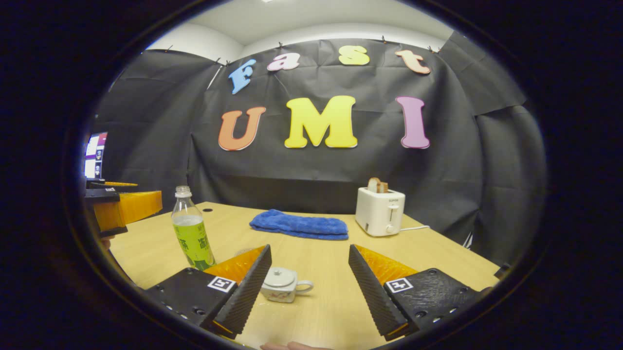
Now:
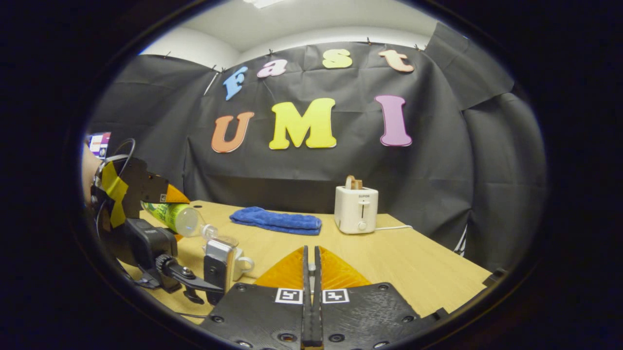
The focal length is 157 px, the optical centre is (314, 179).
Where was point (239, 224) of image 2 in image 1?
[262, 232]
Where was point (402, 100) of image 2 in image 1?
[421, 102]
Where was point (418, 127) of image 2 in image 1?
[435, 130]
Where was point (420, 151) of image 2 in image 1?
[435, 154]
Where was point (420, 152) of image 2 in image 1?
[435, 154]
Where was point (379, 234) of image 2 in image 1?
[403, 235]
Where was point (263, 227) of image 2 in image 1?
[288, 233]
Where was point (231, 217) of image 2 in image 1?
[252, 223]
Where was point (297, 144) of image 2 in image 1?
[315, 143]
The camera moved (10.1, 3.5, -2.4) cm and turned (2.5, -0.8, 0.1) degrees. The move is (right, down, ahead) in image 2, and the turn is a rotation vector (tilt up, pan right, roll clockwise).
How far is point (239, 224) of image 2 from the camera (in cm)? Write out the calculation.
Match in image 1: (262, 232)
Lens distortion: too large to triangulate
Depth by eye ≈ 51.7 cm
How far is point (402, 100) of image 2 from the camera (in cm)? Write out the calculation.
Match in image 1: (421, 102)
Lens distortion: too large to triangulate
Depth by eye ≈ 59.9 cm
